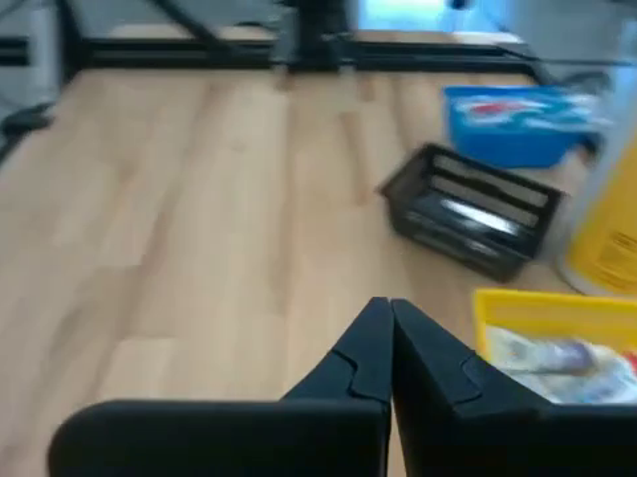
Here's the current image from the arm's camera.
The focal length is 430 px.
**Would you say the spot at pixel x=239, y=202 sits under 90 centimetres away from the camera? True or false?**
True

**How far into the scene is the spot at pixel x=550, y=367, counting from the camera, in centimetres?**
31.0 centimetres, roughly.

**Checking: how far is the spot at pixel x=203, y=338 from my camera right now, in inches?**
Its depth is about 14.0 inches.

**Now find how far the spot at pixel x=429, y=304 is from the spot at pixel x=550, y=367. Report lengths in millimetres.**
Estimated: 108 millimetres.

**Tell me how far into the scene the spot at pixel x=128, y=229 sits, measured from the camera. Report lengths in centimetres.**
It's about 44.5 centimetres away.

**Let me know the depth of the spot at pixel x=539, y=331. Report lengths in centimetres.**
Somewhere near 32.8 centimetres.

